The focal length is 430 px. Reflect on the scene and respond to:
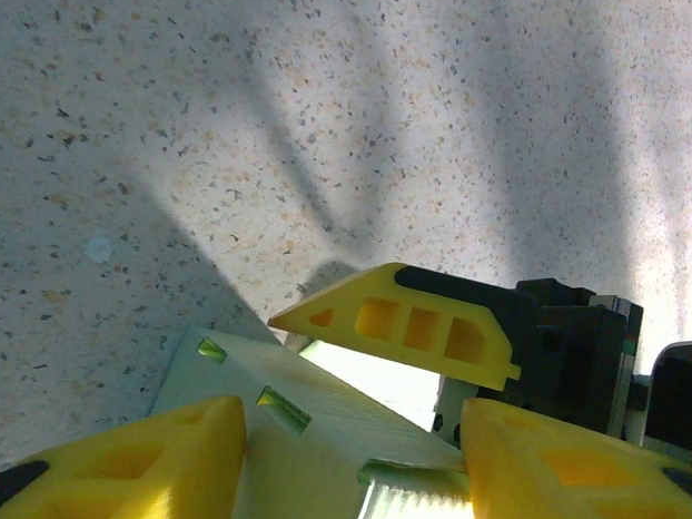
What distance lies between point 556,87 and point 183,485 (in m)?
0.27

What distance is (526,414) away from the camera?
0.259 feet

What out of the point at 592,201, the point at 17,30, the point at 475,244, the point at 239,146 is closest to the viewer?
the point at 17,30

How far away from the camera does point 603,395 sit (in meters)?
0.11

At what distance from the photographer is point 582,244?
29.0 cm

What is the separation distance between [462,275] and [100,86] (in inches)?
6.96

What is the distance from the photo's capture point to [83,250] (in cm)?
12.9

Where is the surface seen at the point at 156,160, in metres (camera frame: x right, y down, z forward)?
(-0.060, -0.031, 0.137)

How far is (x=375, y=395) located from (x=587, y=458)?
0.466ft

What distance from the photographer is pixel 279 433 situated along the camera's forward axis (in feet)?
0.30

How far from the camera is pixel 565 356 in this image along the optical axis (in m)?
0.12

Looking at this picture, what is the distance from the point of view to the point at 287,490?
0.275ft

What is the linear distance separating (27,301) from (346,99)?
0.13 metres

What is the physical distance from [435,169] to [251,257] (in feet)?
0.32

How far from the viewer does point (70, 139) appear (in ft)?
0.40

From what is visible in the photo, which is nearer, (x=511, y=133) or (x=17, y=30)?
(x=17, y=30)

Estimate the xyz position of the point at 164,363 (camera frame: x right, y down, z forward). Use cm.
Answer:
(-6.2, 3.6, 14.7)

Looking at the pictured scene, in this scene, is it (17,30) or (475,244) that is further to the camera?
(475,244)

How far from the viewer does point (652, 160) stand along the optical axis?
0.33 meters

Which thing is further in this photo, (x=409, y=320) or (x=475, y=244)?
(x=475, y=244)

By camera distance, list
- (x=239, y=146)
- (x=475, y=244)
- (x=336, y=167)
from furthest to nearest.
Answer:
(x=475, y=244) → (x=336, y=167) → (x=239, y=146)

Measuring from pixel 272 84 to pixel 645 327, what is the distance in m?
0.38

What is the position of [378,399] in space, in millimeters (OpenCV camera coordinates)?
(16, 67, 206)
